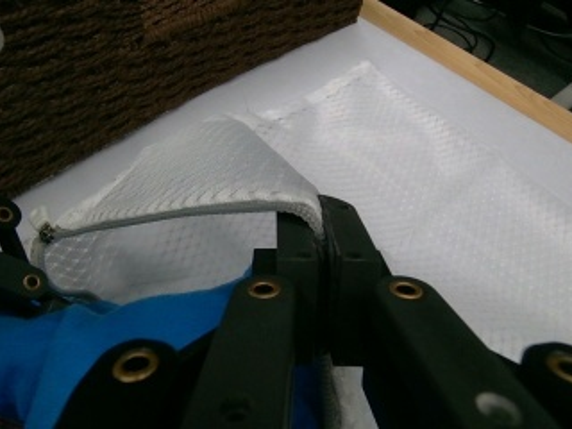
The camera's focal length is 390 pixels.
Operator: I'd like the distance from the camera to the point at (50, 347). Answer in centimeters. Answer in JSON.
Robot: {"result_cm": 8.0}
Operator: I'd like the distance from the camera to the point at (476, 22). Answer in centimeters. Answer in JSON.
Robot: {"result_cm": 162.0}
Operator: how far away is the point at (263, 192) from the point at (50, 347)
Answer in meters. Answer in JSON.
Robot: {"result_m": 0.064}
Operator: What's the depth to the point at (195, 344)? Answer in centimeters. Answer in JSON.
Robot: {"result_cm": 6.7}
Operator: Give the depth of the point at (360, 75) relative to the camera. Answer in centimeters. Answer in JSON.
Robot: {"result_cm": 33.6}
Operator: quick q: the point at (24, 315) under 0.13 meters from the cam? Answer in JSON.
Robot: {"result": true}
